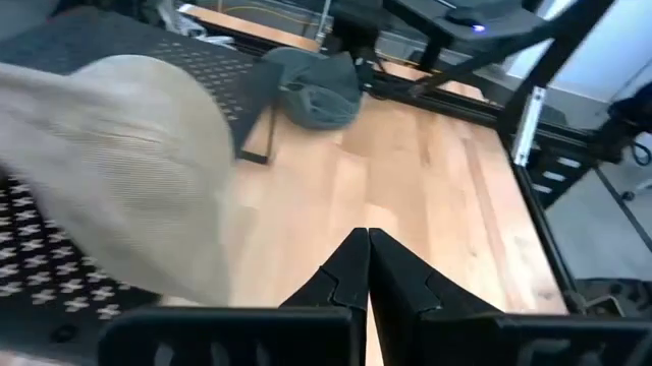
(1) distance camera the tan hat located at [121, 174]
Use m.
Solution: 0.128 m
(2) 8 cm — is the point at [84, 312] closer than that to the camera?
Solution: nope
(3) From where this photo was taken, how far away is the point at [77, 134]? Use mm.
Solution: 129 mm
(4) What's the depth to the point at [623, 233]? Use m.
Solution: 1.980 m
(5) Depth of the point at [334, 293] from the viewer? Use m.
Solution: 0.063 m
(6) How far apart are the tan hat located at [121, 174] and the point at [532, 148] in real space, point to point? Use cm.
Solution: 78.8 cm
